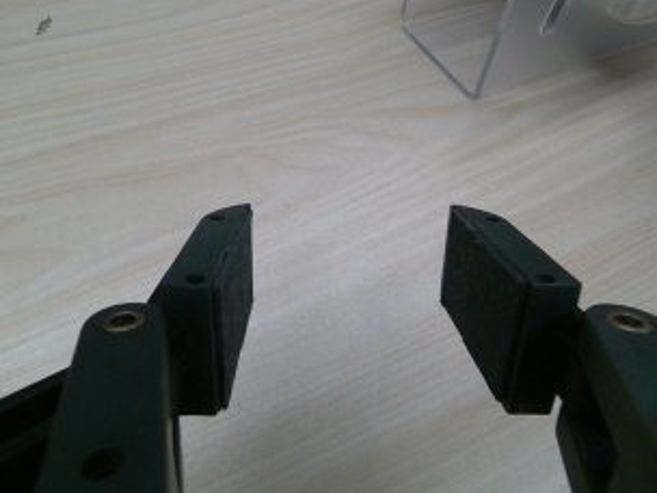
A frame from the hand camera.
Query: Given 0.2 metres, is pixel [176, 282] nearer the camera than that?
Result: Yes
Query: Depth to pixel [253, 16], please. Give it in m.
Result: 0.247 metres from the camera.
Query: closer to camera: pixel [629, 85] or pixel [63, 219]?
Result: Pixel [63, 219] is nearer.
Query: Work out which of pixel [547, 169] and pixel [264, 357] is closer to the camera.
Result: Pixel [264, 357], by the look of it.
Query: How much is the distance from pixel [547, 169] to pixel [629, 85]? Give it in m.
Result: It comes to 0.081 metres.
